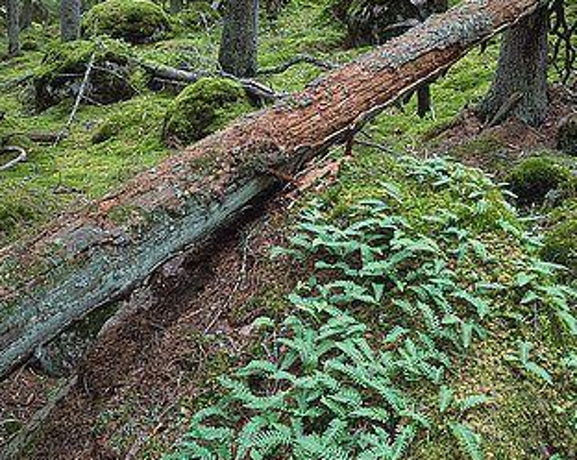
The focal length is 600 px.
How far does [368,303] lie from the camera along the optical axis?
2.86 m

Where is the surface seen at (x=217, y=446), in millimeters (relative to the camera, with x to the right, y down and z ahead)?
(-291, 858, 2467)

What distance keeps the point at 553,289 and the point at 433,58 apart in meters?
2.22

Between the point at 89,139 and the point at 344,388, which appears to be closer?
the point at 344,388

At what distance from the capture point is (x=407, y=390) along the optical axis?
8.01 ft

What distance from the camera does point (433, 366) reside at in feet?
8.27

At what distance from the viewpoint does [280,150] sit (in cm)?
344

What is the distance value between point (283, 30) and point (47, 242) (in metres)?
12.9

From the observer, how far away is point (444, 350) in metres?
2.60

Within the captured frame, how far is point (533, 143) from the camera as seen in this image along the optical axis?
6.26 m

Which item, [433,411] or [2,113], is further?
[2,113]

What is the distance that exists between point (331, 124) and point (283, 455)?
2.11m

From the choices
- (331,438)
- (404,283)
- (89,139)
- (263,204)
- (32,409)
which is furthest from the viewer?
(89,139)

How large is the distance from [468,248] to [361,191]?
710mm

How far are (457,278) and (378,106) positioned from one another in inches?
63.4

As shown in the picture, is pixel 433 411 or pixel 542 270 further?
pixel 542 270

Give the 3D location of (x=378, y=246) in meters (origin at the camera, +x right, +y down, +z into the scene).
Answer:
(0.45, 0.08, 3.10)

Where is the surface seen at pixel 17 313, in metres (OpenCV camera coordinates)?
(-1.18, 0.36, 2.57)

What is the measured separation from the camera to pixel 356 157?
390 centimetres

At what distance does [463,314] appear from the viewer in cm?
276

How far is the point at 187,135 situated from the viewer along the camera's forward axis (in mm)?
7917

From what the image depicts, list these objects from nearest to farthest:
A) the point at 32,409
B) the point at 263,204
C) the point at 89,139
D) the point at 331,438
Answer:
the point at 331,438, the point at 263,204, the point at 32,409, the point at 89,139

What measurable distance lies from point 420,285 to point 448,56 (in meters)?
2.48
